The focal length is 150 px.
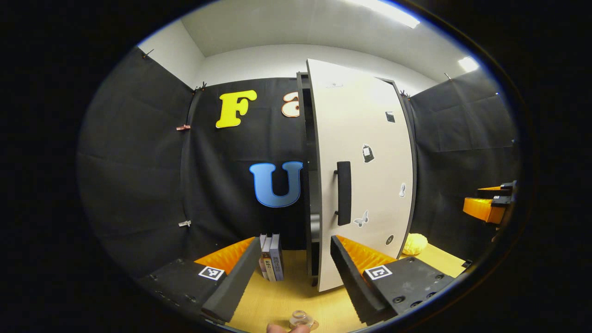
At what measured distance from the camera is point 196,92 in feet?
2.73

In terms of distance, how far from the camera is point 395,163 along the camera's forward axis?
15.39 inches

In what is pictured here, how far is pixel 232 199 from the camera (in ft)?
2.74

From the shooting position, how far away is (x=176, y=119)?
69.9 cm

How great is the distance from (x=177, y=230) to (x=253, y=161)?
28.67 inches

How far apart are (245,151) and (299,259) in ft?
2.64

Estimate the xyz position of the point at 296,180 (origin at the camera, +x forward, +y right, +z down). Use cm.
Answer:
(85.5, 0.6, 8.4)

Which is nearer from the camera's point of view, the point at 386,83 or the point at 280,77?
the point at 386,83

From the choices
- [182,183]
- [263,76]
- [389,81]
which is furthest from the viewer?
[263,76]

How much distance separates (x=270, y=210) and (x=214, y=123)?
0.75 metres

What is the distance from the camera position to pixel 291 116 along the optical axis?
0.89m

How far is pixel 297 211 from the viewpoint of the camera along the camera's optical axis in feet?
2.83

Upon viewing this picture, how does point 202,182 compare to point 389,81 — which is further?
point 202,182

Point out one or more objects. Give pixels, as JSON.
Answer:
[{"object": "tall cabinet", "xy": [309, 185]}, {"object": "small clear bottle", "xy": [300, 318]}, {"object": "table", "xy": [277, 296]}]

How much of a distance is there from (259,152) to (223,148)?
9.41 inches

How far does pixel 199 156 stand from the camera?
2.714 ft

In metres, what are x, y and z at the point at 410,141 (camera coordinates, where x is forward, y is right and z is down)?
(0.409, 0.415, -0.109)

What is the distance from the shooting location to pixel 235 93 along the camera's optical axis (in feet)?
2.83
